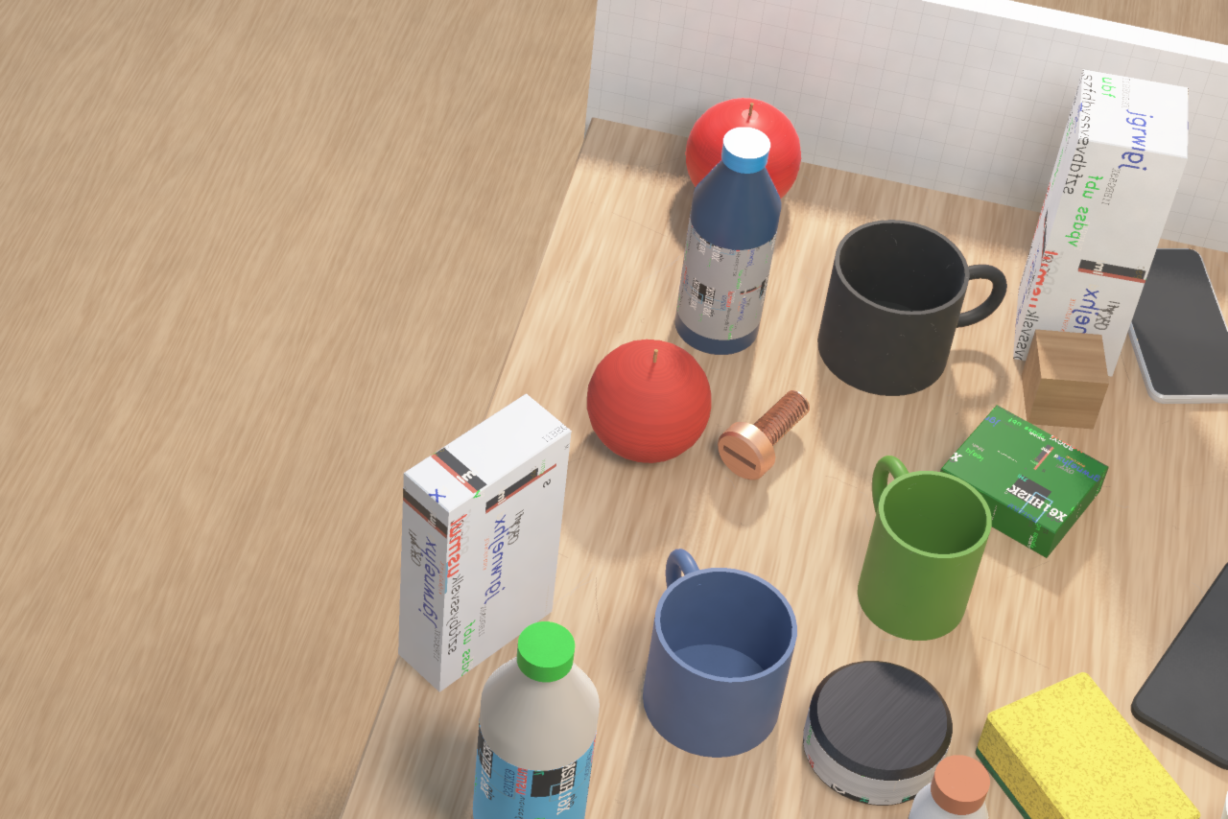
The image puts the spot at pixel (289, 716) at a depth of 2.25 meters.
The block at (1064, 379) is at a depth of 1.59 meters.
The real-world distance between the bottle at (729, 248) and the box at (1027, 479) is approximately 0.24 meters.
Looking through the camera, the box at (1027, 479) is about 1.56 meters away.
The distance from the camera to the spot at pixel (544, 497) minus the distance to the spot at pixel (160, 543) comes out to -0.99 meters.
